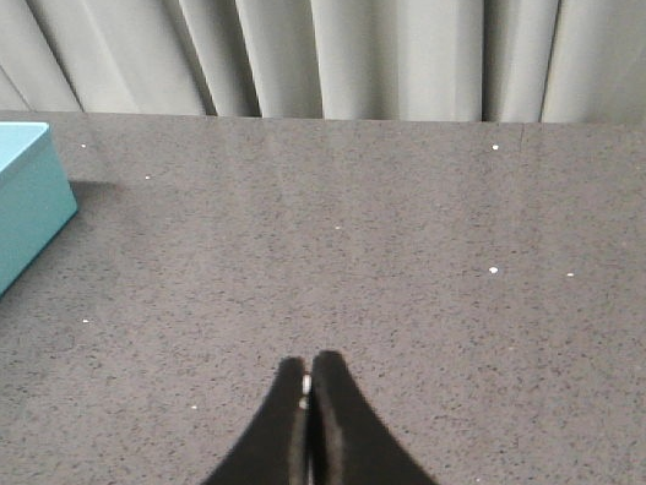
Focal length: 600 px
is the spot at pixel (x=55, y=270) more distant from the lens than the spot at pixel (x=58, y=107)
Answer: no
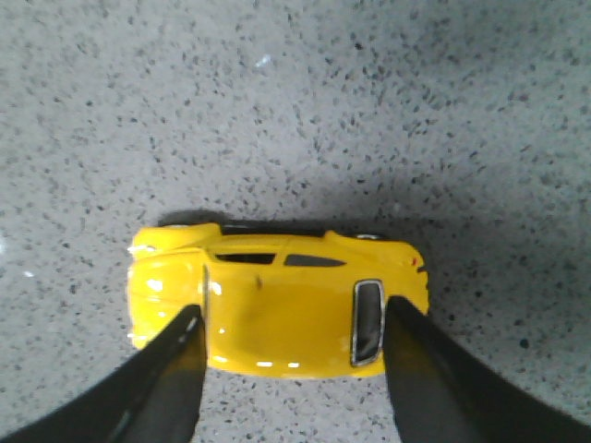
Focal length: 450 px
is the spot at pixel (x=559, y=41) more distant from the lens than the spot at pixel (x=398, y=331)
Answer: yes
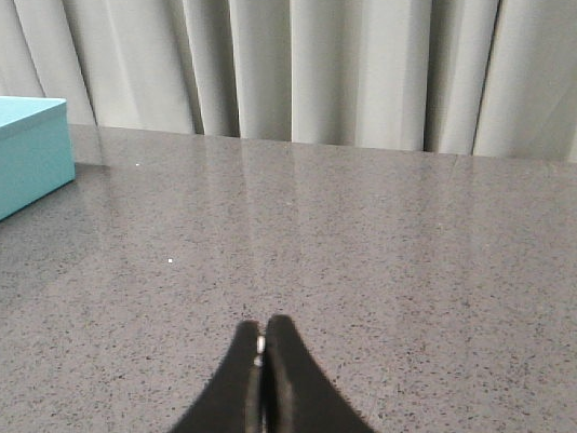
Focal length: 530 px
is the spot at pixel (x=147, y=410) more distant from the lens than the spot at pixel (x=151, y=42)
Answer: no
